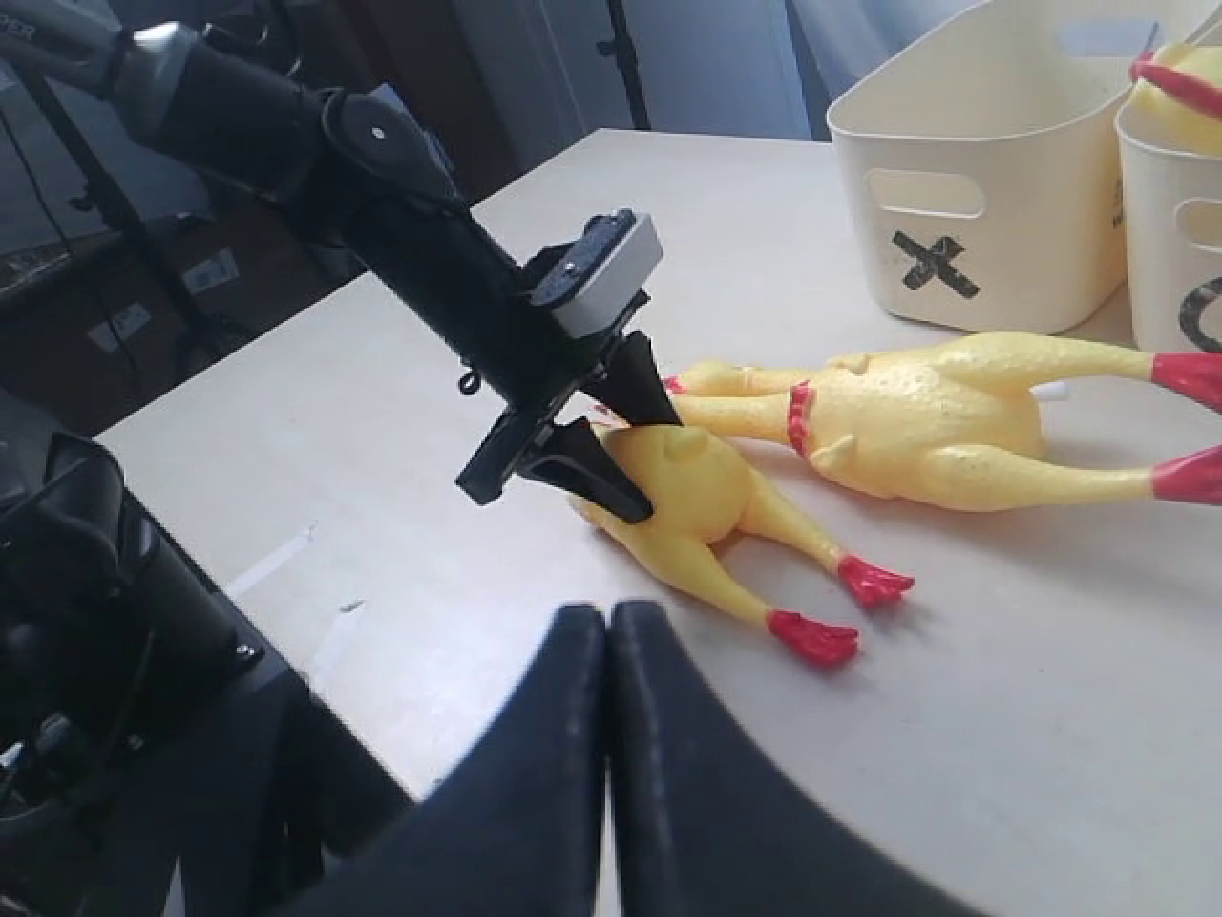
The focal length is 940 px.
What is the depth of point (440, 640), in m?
0.553
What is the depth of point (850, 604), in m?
0.482
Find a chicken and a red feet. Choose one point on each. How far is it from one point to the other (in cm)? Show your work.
Chicken: pixel (930, 425), depth: about 47.5 cm
Red feet: pixel (825, 644), depth: about 45.8 cm
Gap across the image: about 12.1 cm
Depth gap = 47.5 - 45.8 = 1.7 cm
Total distance = sqrt(gap across the image^2 + depth gap^2) = sqrt(12.1^2 + 1.7^2) = 12.2 cm
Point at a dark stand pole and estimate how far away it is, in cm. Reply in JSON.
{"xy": [621, 48], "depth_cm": 127.0}
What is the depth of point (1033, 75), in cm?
73.2
